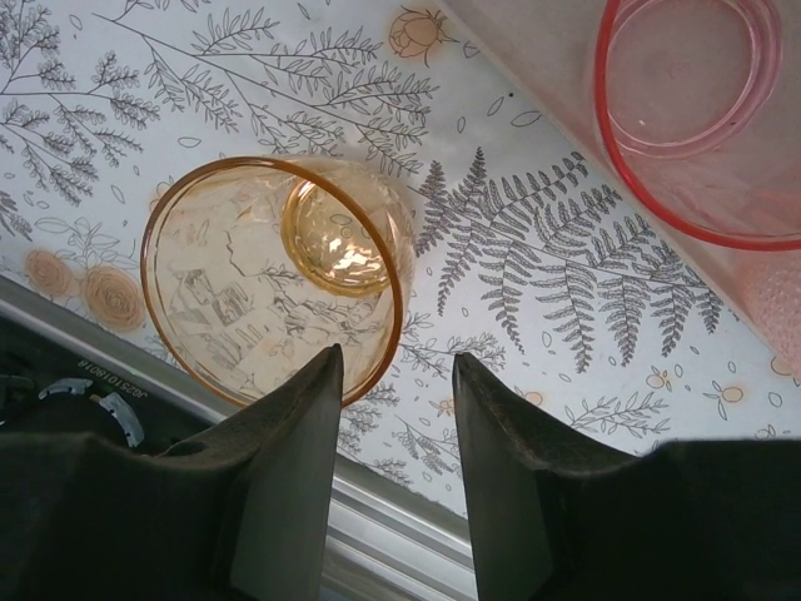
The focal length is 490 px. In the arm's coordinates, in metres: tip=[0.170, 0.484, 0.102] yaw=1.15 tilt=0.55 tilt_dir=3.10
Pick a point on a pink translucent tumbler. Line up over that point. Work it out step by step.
Pink translucent tumbler: at (696, 93)
Where the gripper would land: (441, 274)
Gap right in the image ≈ 0.093 m
Gap up in the image ≈ 0.079 m
Image right, in the arm's axes = (cos(yaw), sin(yaw)) = (cos(1.15), sin(1.15)) = (0.408, 0.913)
Image up, in the arm's axes = (-sin(yaw), cos(yaw)) = (-0.913, 0.408)
Move = gap right * image right + gap up * image up = 0.093 * (0.408, 0.913) + 0.079 * (-0.913, 0.408) = (-0.034, 0.117) m
Target = tip + move = (0.170, 0.484) + (-0.034, 0.117) = (0.136, 0.601) m
Distance to move = sqrt((-0.034)^2 + 0.117^2) = 0.122 m
Lined up already (within 0.02 m)? 0.122 >= 0.02, so no
